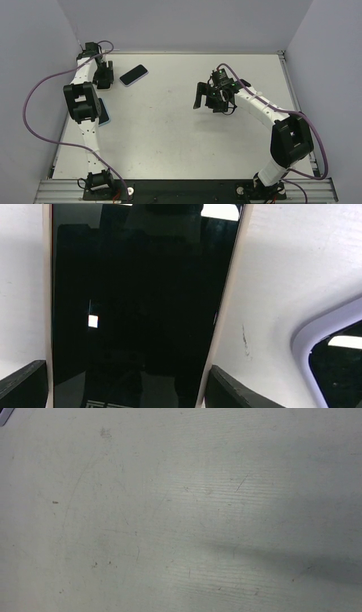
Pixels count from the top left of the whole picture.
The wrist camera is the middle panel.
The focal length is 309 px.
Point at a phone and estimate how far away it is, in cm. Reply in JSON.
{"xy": [146, 300], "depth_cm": 12.4}
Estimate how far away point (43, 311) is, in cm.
14.4
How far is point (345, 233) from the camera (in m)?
0.120
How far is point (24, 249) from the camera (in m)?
0.131
